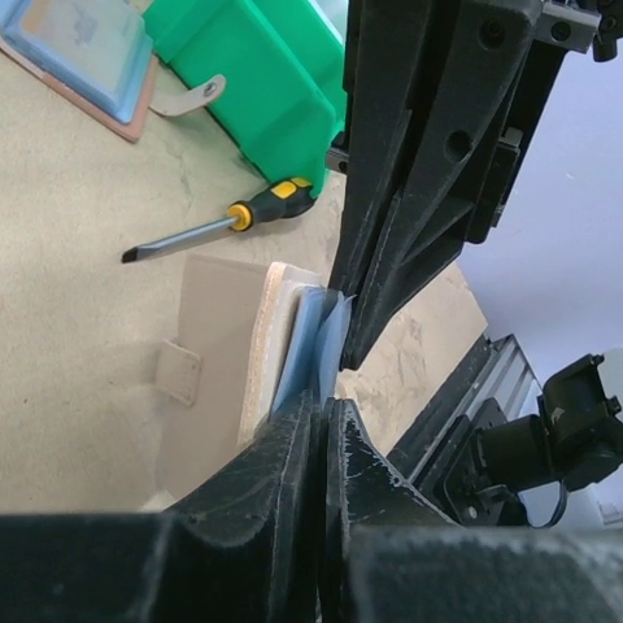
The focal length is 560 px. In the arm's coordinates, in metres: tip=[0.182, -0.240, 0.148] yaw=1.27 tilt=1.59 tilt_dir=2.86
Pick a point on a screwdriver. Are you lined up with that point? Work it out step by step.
Screwdriver: at (282, 201)
Where the gripper would land if lowered straight down: (59, 538)
Gap right in the picture ≈ 0.058 m
Gap up in the picture ≈ 0.252 m
Picture right, in the arm's axes = (cos(yaw), sin(yaw)) = (cos(1.27), sin(1.27)) = (0.296, 0.955)
Picture up, in the arm's axes = (-sin(yaw), cos(yaw)) = (-0.955, 0.296)
Move = gap right · picture right + gap up · picture up = 0.058 · (0.296, 0.955) + 0.252 · (-0.955, 0.296) = (-0.223, 0.130) m
Goal = tip + move = (0.182, -0.240) + (-0.223, 0.130) = (-0.041, -0.110) m
Length of the move = √((-0.223)² + 0.130²) = 0.258 m
Lined up (within 0.02 m)? 0.258 ≥ 0.02, so no
